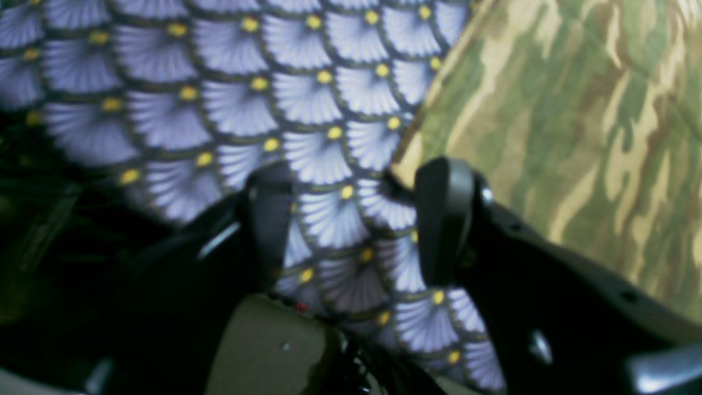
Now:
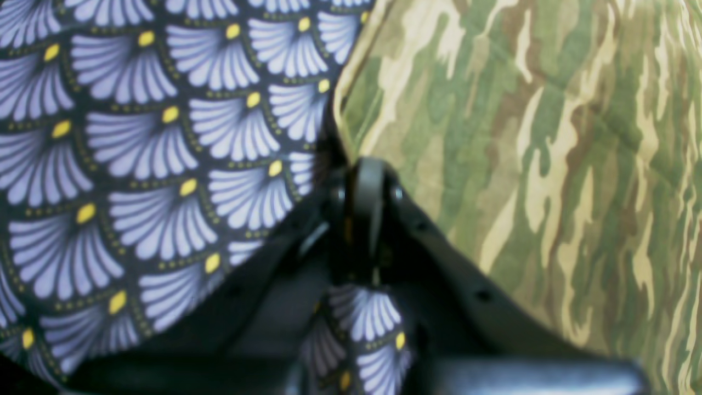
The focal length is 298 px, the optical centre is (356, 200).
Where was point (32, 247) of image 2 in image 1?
[236, 161]
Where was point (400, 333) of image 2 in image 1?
hidden
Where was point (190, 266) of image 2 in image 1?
[334, 189]
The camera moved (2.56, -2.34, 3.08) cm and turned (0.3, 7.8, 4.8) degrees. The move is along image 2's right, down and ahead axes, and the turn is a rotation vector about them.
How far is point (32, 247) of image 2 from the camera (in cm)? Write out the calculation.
Match in image 1: (236, 161)
Lens distortion: too large to triangulate
Depth by eye ≈ 8.2 cm
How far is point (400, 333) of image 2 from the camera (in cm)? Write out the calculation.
Match in image 1: hidden, so can't triangulate
Depth by eye ≈ 11.1 cm
